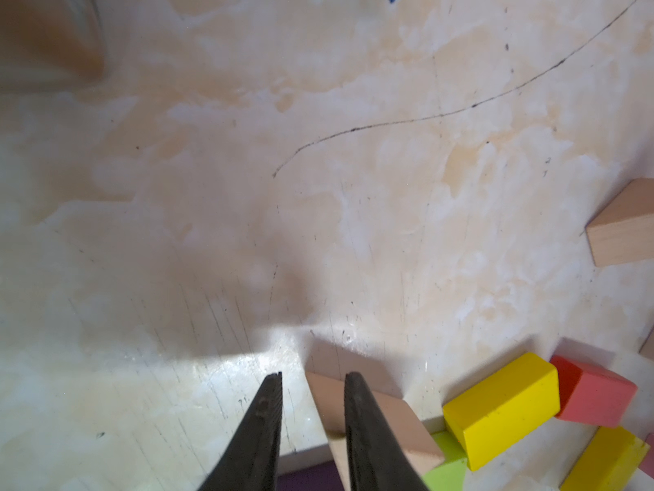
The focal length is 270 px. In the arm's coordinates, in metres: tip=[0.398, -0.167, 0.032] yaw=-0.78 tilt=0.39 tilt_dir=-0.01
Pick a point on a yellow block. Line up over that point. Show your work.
Yellow block: at (512, 401)
Where the gripper would land: (295, 356)
Gap right in the image ~ 0.108 m
Gap up in the image ~ -0.035 m
Image right, in the arm's axes = (cos(yaw), sin(yaw)) = (cos(-0.78), sin(-0.78)) = (0.711, -0.703)
Image up, in the arm's axes = (-sin(yaw), cos(yaw)) = (0.703, 0.711)
Move = gap right * image right + gap up * image up = 0.108 * (0.711, -0.703) + (-0.035) * (0.703, 0.711) = (0.052, -0.101) m
New position = tip + move = (0.398, -0.167) + (0.052, -0.101) = (0.450, -0.268) m
Distance to move = sqrt(0.052**2 + (-0.101)**2) = 0.114 m
Lined up already (within 0.02 m)? 0.114 >= 0.02, so no
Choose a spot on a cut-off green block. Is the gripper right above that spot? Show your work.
Cut-off green block: at (452, 471)
Where the gripper would land: (295, 356)
Gap right in the image ~ 0.076 m
Gap up in the image ~ -0.065 m
Image right, in the arm's axes = (cos(yaw), sin(yaw)) = (cos(-0.78), sin(-0.78)) = (0.711, -0.703)
Image up, in the arm's axes = (-sin(yaw), cos(yaw)) = (0.703, 0.711)
Move = gap right * image right + gap up * image up = 0.076 * (0.711, -0.703) + (-0.065) * (0.703, 0.711) = (0.008, -0.100) m
New position = tip + move = (0.398, -0.167) + (0.008, -0.100) = (0.406, -0.267) m
Distance to move = sqrt(0.008**2 + (-0.100)**2) = 0.100 m
Lined up (within 0.02 m)? 0.100 >= 0.02, so no
